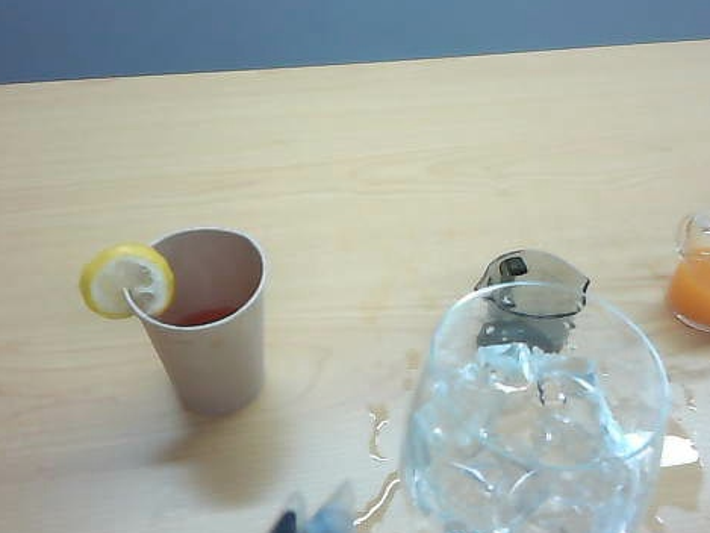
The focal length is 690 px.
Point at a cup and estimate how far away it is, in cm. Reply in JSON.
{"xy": [208, 338], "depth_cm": 34.3}
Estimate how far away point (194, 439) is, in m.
0.395
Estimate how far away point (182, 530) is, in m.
0.357
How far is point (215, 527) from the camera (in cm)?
35.8
